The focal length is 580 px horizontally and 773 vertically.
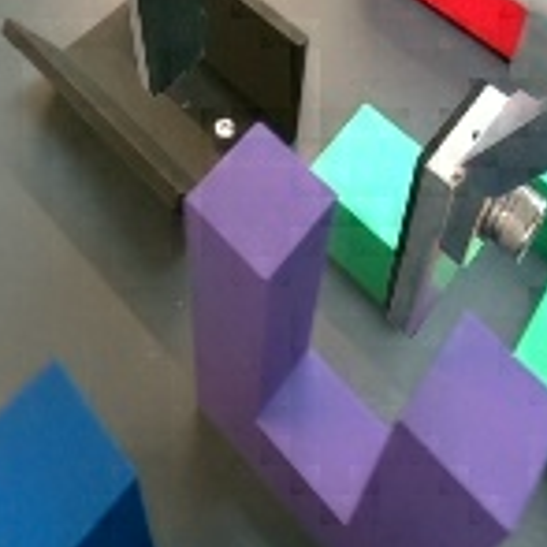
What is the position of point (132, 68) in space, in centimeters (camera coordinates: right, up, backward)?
(-7.7, 8.3, -31.2)

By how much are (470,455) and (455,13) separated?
270 millimetres

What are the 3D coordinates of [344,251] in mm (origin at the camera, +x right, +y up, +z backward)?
(32, 8, -267)

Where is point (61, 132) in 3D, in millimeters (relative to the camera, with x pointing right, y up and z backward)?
(-110, 55, -298)

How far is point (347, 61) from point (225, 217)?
20.5 centimetres

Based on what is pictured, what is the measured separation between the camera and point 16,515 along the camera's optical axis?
118 mm

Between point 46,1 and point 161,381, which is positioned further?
point 46,1

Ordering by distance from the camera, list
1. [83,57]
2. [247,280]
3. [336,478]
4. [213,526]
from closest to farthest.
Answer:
[247,280]
[336,478]
[213,526]
[83,57]

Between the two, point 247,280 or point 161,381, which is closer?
point 247,280

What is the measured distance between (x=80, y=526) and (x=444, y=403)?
8.4 cm

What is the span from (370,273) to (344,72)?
0.362ft

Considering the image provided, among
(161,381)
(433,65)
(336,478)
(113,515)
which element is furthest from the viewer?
(433,65)

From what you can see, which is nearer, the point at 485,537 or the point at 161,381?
the point at 485,537

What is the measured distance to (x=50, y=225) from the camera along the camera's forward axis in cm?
27.3

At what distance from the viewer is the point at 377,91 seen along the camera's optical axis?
1.070 ft

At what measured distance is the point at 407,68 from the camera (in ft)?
1.102

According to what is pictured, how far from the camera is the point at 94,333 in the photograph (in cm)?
25.0

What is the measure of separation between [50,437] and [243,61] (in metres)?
0.203

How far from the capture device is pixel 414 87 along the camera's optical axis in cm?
33.0

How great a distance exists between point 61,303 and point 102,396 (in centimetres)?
4.1

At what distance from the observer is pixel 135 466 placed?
227 mm

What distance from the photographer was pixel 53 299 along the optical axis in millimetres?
256

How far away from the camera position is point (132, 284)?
0.262 meters
